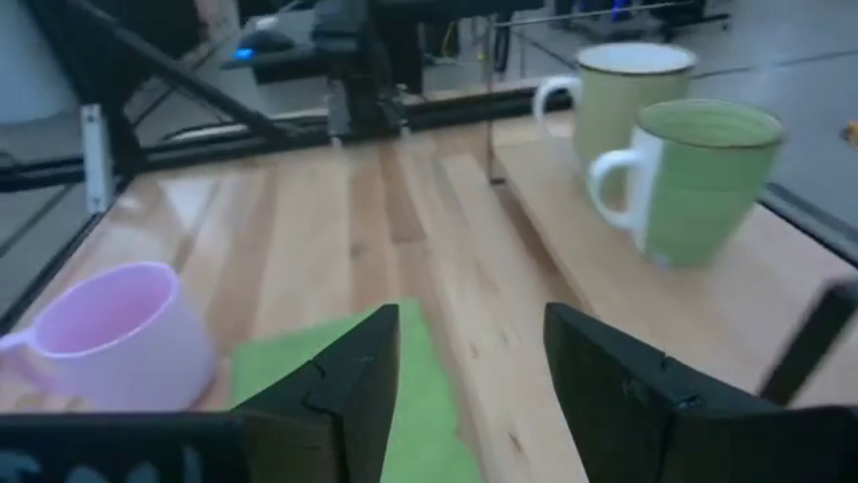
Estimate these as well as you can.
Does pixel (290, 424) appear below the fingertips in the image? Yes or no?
Yes.
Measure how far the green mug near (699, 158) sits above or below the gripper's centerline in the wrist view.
I'd say 0.4 in up.
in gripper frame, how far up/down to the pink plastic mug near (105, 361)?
You'd move 4.0 in down.
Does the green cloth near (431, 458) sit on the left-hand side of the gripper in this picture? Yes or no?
yes
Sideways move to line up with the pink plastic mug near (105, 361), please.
Estimate: 8.1 in left.
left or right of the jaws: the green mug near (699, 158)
My answer: right.
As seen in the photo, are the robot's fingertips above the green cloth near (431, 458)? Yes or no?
Yes.
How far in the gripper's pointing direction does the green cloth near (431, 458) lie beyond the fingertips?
About 3.9 in.
